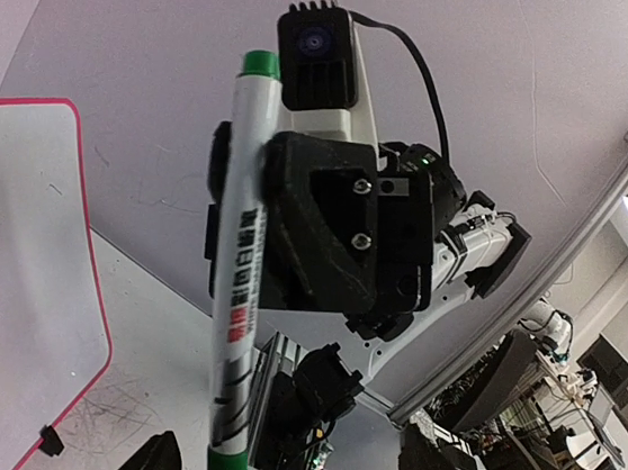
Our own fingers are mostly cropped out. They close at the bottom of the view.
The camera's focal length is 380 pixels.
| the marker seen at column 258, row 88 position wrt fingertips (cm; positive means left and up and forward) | 0.8, 8.7, 2.3 |
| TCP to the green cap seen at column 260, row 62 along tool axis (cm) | 2.6 |
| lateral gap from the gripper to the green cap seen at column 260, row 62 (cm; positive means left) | 0.7 |
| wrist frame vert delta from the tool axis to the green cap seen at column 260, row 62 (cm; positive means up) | 9.3 |
